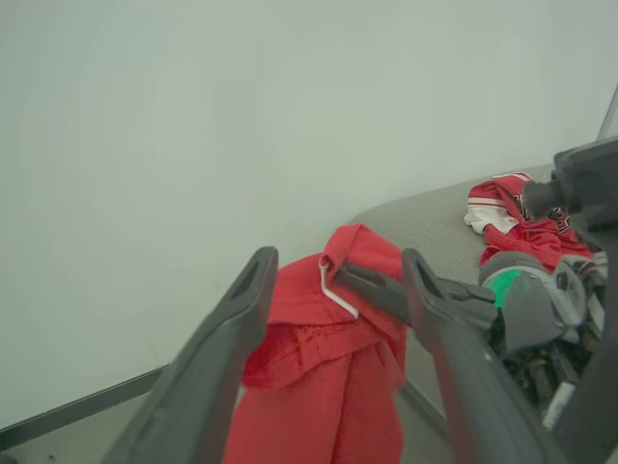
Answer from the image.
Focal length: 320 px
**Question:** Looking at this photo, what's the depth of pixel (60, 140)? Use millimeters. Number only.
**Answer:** 444

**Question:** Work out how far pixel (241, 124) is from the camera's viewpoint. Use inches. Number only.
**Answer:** 21.8

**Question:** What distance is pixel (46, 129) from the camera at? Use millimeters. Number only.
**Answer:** 432

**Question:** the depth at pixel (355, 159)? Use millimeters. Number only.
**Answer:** 703

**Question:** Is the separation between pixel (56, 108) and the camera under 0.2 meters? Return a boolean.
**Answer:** false

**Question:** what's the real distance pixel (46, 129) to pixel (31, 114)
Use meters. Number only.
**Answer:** 0.023

